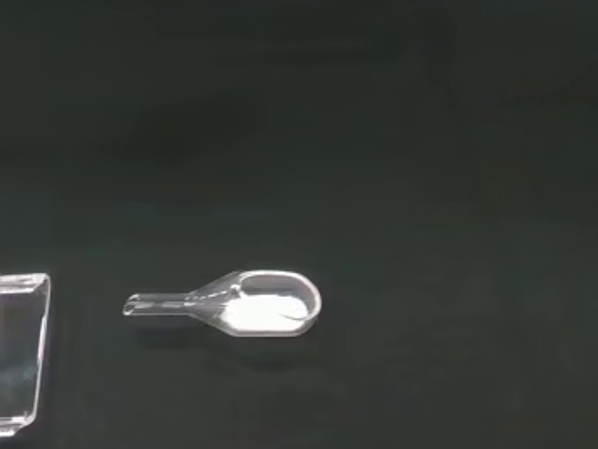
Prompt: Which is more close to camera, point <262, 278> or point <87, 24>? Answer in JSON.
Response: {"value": "point <262, 278>"}

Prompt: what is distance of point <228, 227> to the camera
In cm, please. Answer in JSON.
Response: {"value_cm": 60.7}

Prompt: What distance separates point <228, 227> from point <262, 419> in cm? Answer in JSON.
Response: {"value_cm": 13.1}

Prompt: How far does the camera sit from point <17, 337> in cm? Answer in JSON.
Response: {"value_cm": 54.9}

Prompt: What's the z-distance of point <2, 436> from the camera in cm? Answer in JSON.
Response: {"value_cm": 51.0}

